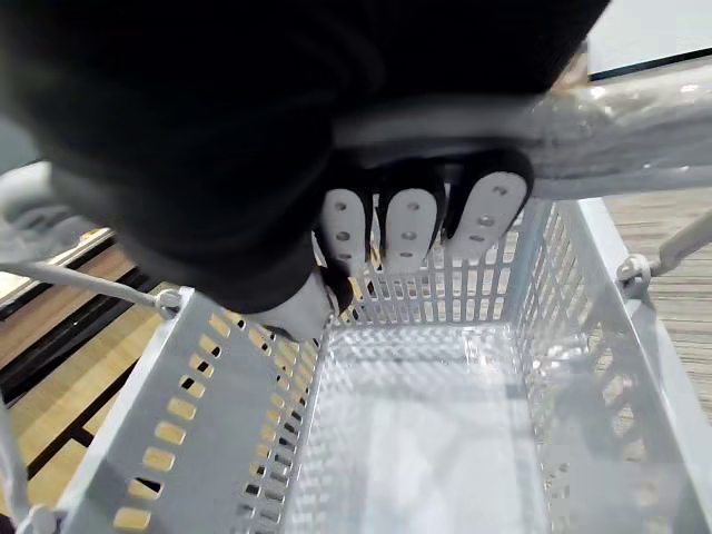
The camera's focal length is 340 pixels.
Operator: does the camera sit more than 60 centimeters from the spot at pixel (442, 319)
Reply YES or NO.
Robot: NO.
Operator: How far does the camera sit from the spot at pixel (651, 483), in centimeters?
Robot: The spot at pixel (651, 483) sits about 10.0 centimeters away.
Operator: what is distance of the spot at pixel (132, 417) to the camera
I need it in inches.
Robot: 6.3 inches or so.
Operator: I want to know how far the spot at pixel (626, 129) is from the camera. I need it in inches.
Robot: The camera is 2.5 inches from the spot at pixel (626, 129).
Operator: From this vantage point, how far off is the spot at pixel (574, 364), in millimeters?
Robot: Somewhere near 159 millimeters.
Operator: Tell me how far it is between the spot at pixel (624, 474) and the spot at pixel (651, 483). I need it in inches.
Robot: I'd say 0.7 inches.
